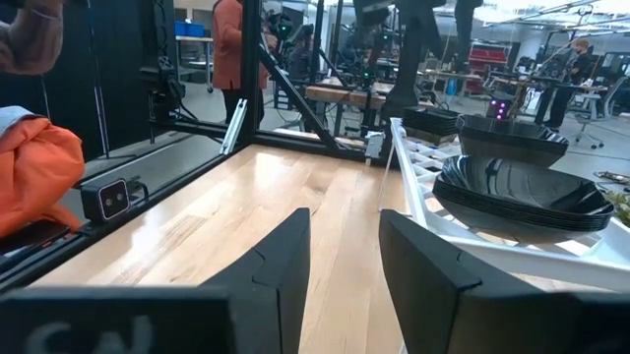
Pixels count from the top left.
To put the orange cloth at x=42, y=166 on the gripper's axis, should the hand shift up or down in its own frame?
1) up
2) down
2)
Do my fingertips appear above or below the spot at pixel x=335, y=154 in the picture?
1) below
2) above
1)
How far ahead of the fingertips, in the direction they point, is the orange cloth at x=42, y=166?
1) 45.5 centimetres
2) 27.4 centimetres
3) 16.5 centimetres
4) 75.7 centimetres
2)
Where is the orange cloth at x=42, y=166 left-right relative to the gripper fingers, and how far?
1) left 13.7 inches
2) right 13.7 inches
1)
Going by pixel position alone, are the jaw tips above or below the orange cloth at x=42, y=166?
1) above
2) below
2)
